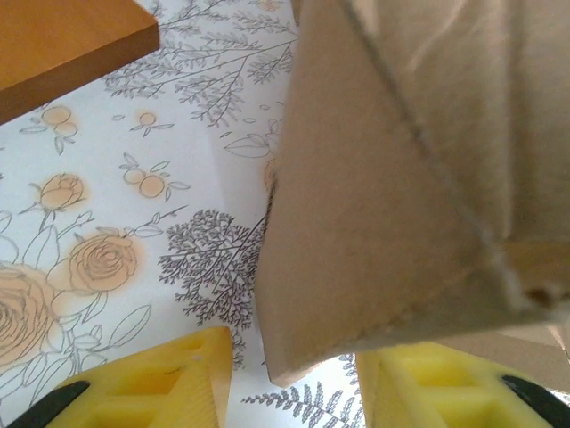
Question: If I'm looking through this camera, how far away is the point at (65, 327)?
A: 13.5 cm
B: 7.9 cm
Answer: A

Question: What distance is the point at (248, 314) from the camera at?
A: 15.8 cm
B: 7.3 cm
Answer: A

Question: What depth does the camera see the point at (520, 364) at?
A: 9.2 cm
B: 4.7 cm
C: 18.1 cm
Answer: C

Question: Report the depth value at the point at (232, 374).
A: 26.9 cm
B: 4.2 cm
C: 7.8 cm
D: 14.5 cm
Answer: D

